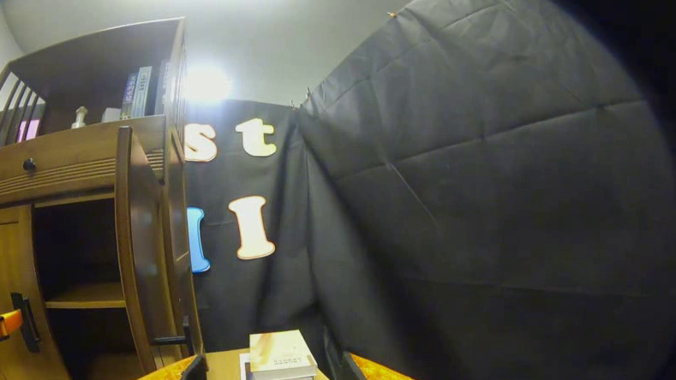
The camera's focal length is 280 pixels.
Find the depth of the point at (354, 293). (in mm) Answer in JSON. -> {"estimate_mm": 998}
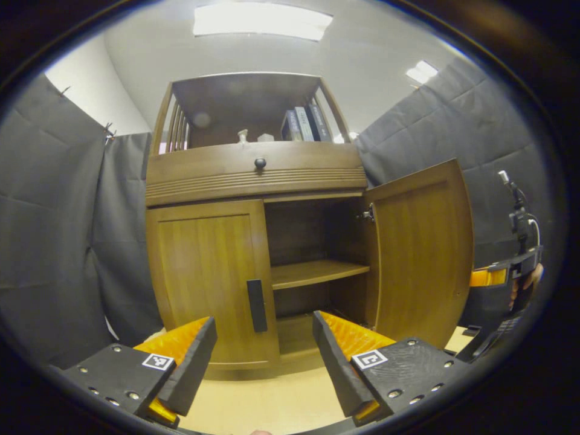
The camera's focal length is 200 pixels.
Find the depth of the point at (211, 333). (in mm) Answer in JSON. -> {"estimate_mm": 110}
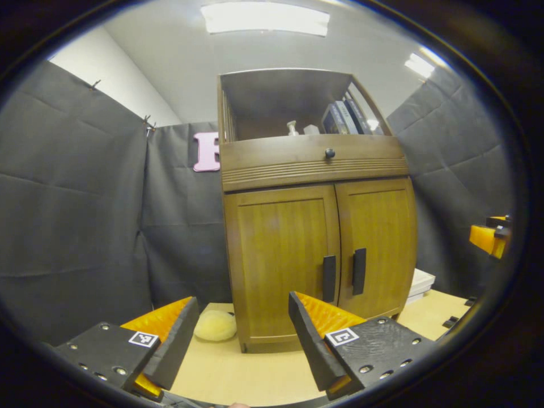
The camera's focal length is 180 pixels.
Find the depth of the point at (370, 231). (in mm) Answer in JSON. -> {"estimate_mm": 382}
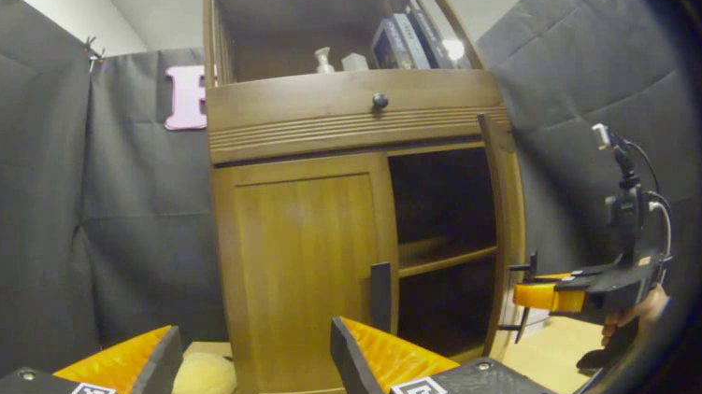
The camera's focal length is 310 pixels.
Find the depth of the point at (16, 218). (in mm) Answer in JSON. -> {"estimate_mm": 428}
